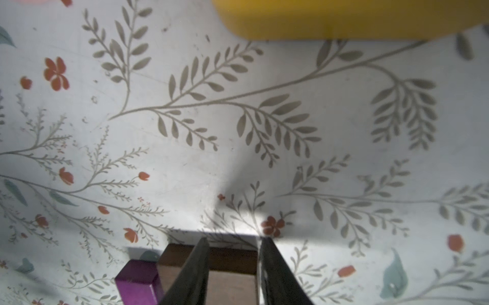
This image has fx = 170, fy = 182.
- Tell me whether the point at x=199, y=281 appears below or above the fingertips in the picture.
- The point at x=199, y=281 appears below the fingertips in the picture.
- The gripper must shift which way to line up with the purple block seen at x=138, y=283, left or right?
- Hmm, left.
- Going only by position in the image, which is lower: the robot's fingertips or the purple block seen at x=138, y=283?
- The purple block seen at x=138, y=283 is lower in the image.
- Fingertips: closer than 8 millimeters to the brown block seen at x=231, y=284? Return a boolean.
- false
